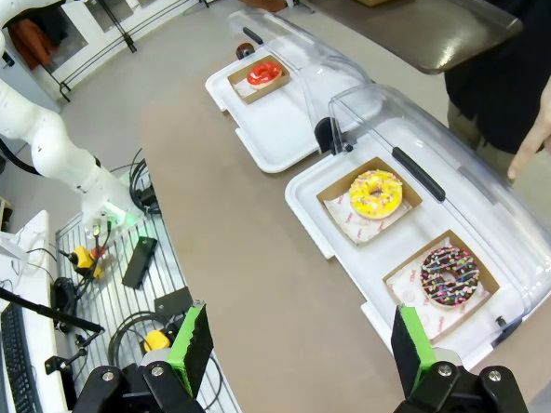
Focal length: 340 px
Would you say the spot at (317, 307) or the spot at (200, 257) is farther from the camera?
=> The spot at (200, 257).
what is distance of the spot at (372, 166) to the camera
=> 60.6 centimetres.
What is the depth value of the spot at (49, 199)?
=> 248.8 centimetres.
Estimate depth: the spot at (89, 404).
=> 7.6 centimetres.
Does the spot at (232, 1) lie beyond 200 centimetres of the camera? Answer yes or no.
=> Yes.
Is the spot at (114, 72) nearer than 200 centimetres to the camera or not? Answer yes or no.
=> No.
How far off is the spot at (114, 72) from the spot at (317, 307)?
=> 367.1 centimetres.
